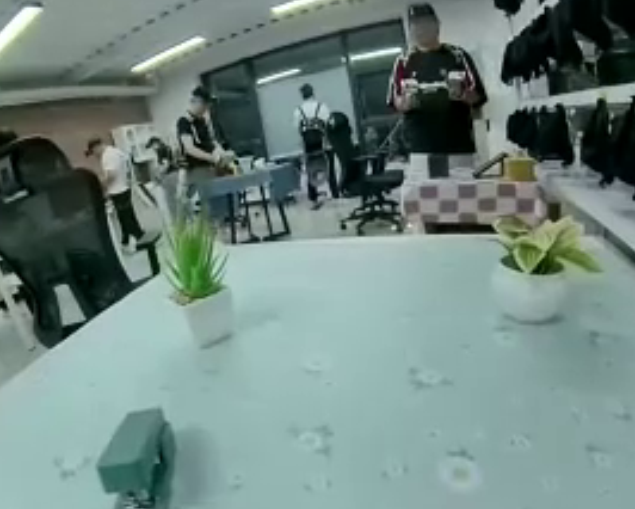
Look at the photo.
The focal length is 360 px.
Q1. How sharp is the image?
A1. The image is rather soft and blurry, with little fine detail.

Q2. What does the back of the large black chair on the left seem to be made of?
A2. Black mesh

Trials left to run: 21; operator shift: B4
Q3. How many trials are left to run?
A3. There are 21 trials left to run.

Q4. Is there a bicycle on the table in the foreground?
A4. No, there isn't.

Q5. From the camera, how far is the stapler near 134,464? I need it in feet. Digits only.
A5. 0.4

